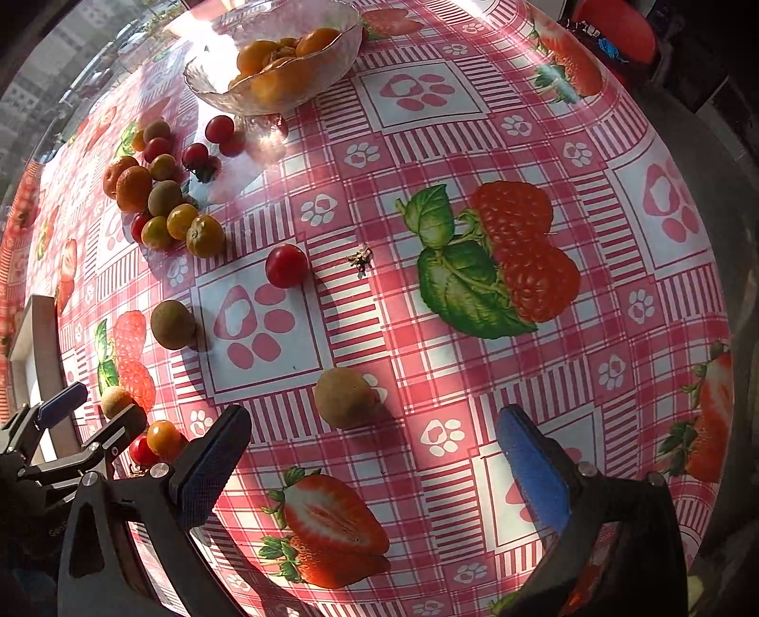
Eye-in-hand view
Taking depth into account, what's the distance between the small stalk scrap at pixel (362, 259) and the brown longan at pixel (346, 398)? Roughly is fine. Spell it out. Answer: six centimetres
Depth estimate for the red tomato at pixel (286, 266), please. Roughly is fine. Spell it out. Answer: twelve centimetres
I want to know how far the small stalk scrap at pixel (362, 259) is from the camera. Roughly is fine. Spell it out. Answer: thirteen centimetres
